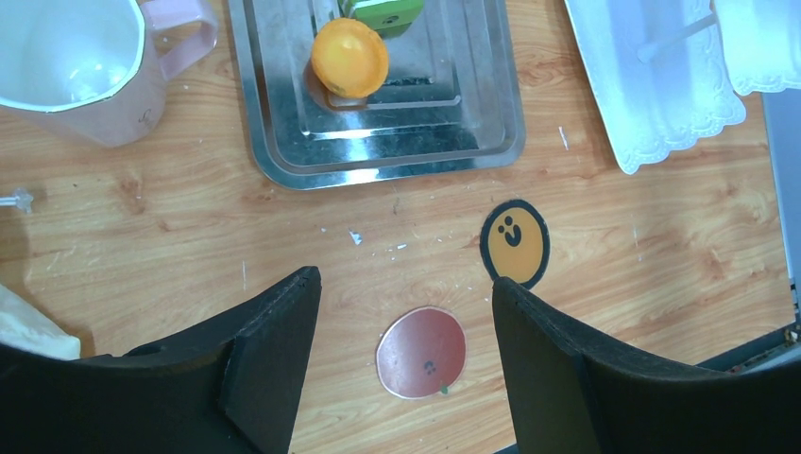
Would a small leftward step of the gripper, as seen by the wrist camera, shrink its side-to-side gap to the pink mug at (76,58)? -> yes
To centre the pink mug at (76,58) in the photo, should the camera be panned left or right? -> left
